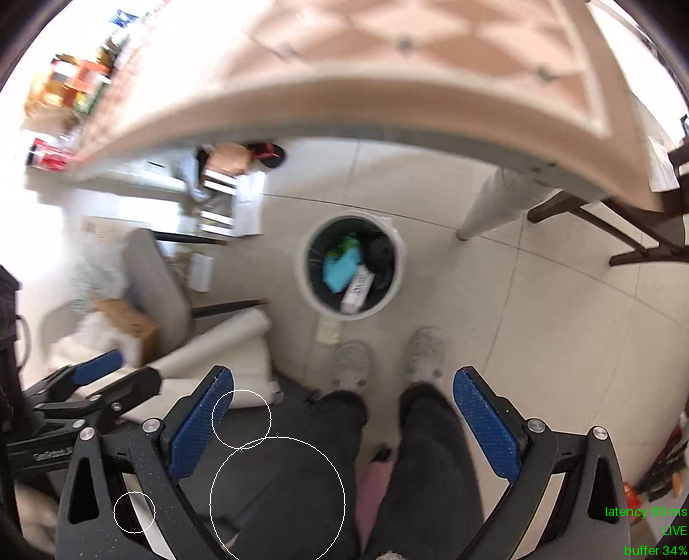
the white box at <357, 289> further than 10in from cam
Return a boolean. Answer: True
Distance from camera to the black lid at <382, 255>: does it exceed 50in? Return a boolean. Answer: False
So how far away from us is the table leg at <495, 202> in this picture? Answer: 12.4in
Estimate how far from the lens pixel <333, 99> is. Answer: 4.6in
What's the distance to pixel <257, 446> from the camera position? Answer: 23.5in
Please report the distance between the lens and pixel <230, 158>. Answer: 35.3in
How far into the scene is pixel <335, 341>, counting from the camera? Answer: 35.5in
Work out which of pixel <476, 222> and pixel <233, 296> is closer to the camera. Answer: Pixel <476, 222>
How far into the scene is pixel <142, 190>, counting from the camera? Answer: 30.2in
